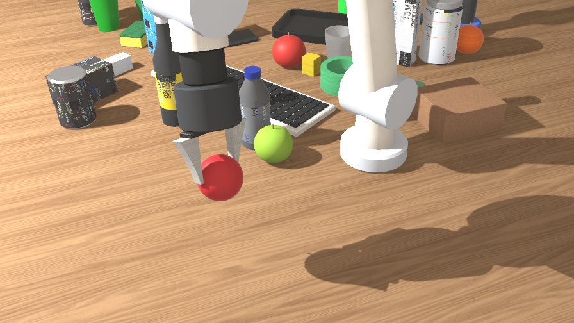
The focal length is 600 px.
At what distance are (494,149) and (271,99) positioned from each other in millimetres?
459

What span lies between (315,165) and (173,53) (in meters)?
0.344

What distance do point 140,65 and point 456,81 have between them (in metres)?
0.740

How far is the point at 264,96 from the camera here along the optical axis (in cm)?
108.3

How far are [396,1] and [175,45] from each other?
29.19 inches

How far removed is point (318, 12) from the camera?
65.18 inches

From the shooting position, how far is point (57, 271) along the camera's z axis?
0.887m

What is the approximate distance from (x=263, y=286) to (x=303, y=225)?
0.141m

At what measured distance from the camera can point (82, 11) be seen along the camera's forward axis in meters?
1.629

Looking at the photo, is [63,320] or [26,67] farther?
[26,67]

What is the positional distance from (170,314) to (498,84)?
0.897 metres

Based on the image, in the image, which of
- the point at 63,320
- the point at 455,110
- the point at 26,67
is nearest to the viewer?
the point at 63,320

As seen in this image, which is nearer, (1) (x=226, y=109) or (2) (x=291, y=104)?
(1) (x=226, y=109)

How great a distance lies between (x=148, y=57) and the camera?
1485 mm

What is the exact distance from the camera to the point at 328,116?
1.235m

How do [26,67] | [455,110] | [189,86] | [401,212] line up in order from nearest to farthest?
1. [189,86]
2. [401,212]
3. [455,110]
4. [26,67]

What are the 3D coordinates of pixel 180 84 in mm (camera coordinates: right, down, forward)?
(-139, -100, 778)

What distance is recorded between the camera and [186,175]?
1077mm

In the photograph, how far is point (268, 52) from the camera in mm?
1495

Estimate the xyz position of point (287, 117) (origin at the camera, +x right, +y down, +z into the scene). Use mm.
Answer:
(1, -89, 1206)

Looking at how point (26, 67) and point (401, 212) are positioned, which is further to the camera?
point (26, 67)

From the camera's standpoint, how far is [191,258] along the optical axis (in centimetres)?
90.3

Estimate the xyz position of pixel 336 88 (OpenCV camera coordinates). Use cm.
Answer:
(10.6, -15.7, 129.4)
